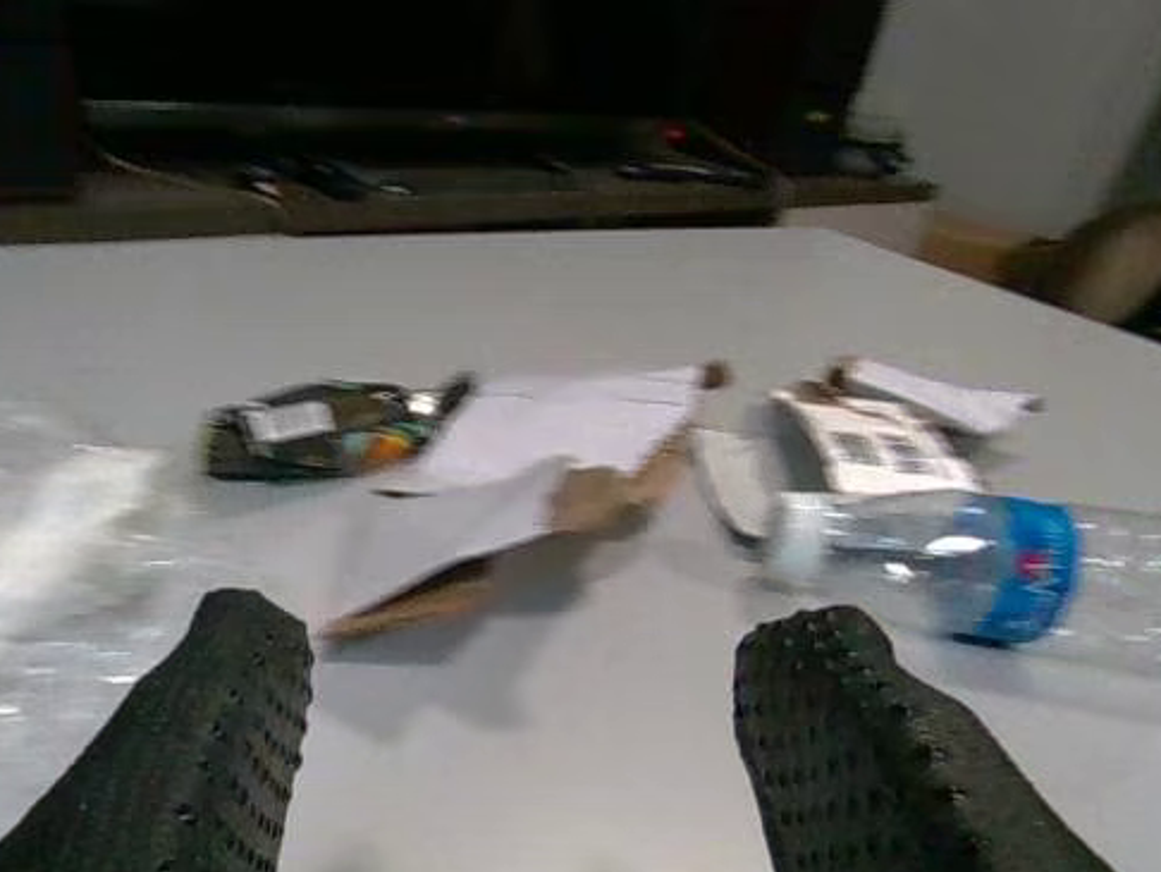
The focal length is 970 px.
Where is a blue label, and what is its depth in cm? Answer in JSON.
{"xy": [1037, 586], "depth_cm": 30.7}
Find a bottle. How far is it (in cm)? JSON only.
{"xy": [1112, 586], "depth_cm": 31.5}
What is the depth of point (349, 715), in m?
0.27
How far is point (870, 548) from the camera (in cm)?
34.6
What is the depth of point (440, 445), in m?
0.39
